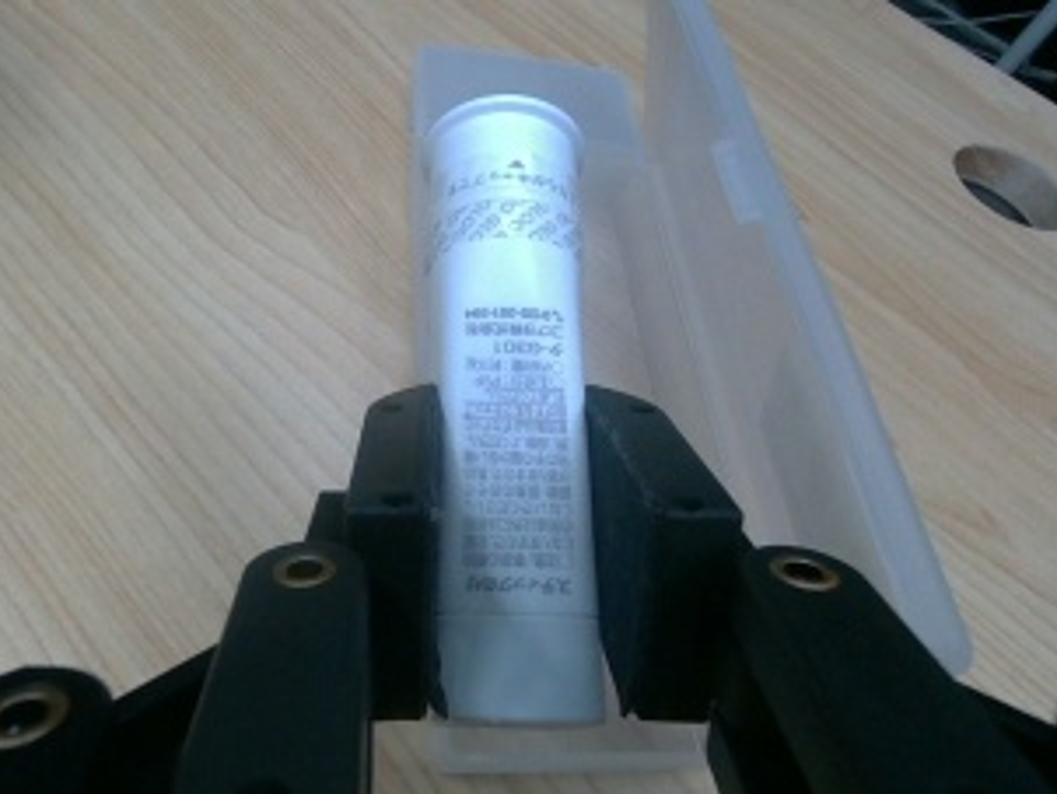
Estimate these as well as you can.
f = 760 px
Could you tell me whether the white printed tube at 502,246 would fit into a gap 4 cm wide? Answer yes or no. yes
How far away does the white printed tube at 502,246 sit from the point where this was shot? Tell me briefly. The distance between the lens and the white printed tube at 502,246 is 10.7 cm.
